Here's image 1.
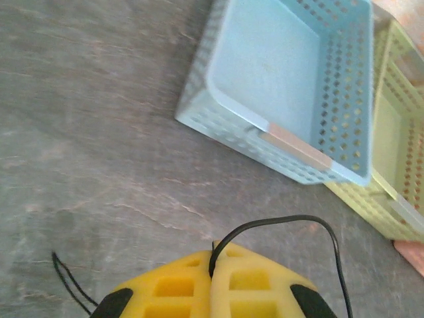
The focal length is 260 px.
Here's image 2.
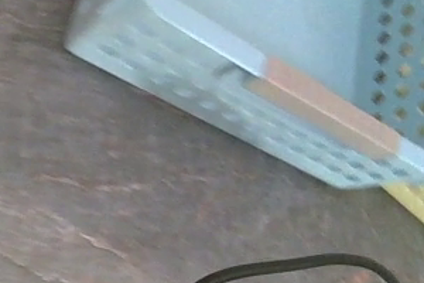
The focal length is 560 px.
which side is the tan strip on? right
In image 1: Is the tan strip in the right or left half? right
